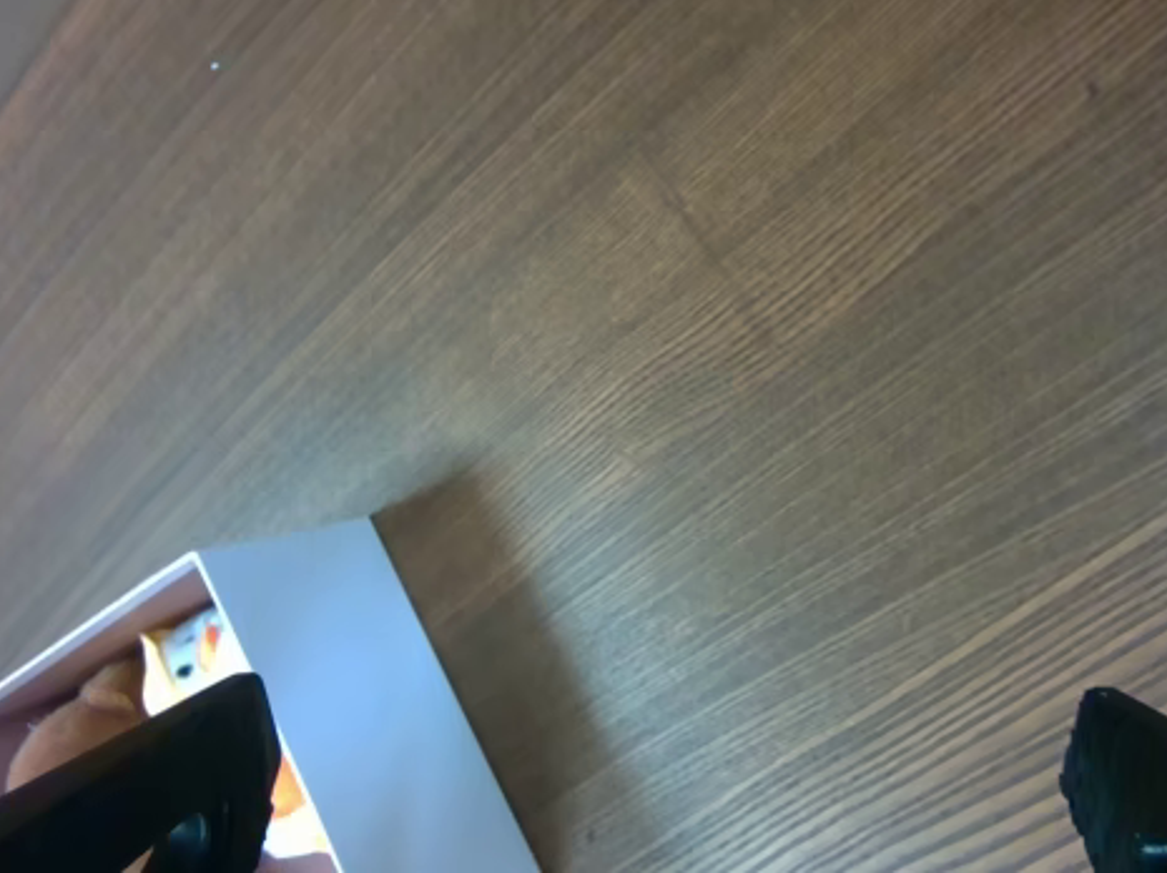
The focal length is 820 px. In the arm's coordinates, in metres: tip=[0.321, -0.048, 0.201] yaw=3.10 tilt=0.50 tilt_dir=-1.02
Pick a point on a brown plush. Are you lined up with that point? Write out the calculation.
Brown plush: pixel (104, 711)
Spot straight below the gripper: (861, 504)
Offset right in the image ≈ -0.310 m
Offset up in the image ≈ -0.096 m
Image right, in the arm's axes = (cos(yaw), sin(yaw)) = (cos(3.10), sin(3.10)) = (-0.999, 0.042)
Image up, in the arm's axes = (-sin(yaw), cos(yaw)) = (-0.042, -0.999)
Move = offset right × image right + offset up × image up = -0.310 × (-0.999, 0.042) + (-0.096) × (-0.042, -0.999) = (0.314, 0.083) m
Target = tip + move = (0.321, -0.048) + (0.314, 0.083) = (0.635, 0.035) m
Distance to move = √(0.314² + 0.083²) = 0.325 m
Lined up (within 0.02 m)? 0.325 ≥ 0.02, so no
